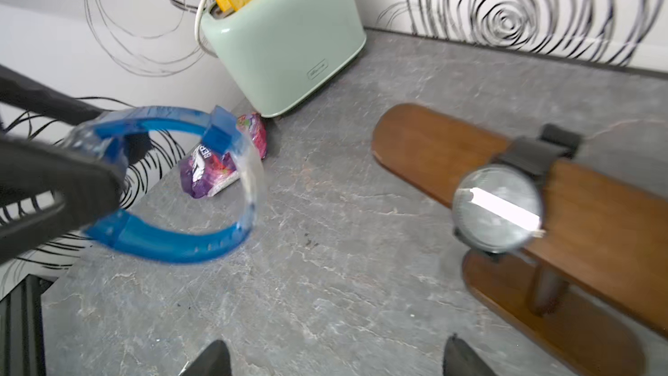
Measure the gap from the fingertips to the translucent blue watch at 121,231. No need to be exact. ~10 centimeters.
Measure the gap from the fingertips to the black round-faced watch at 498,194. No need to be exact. ~10 centimeters.
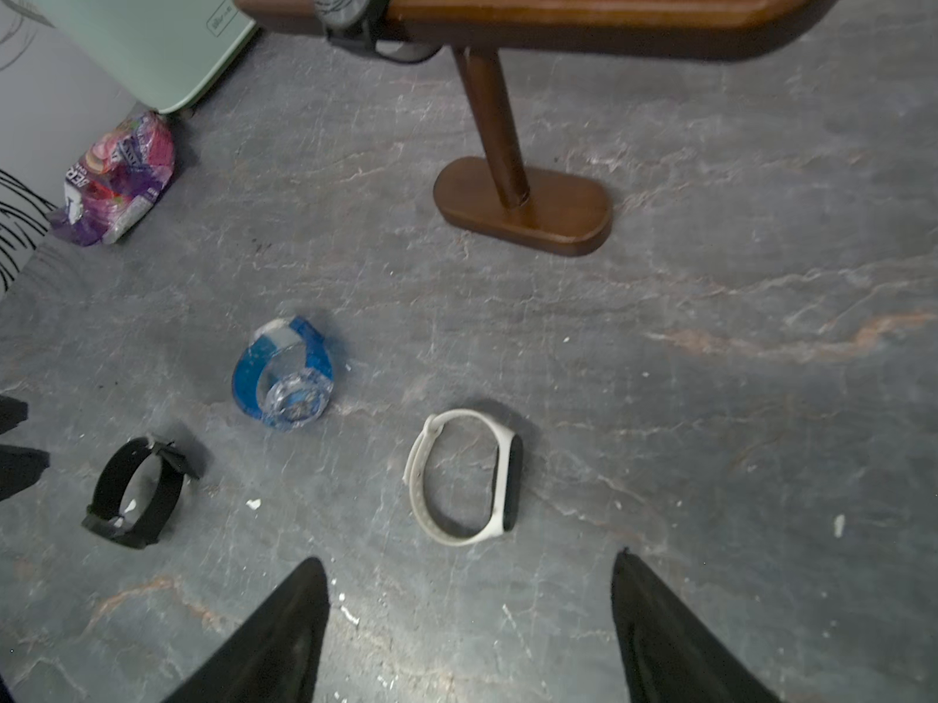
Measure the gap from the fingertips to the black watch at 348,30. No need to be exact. ~18 centimeters.
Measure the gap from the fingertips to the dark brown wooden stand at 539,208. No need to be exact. ~21 centimeters.
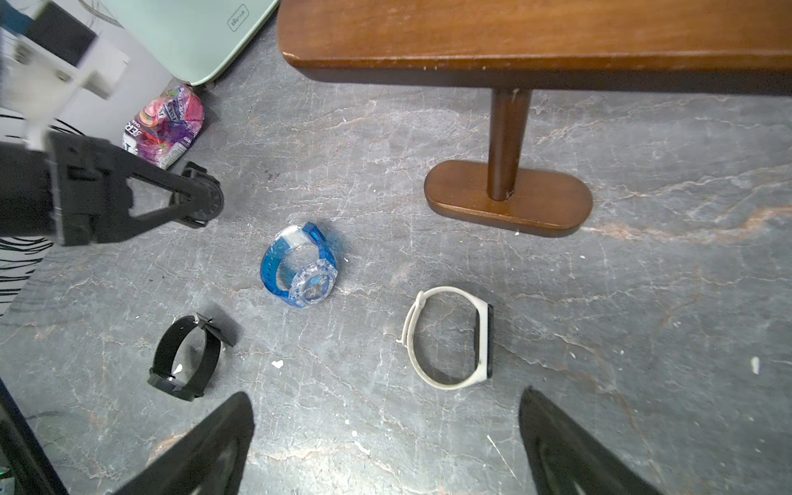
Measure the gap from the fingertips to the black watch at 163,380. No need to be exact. ~24 centimeters.
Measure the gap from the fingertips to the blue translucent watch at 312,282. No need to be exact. ~15 centimeters.
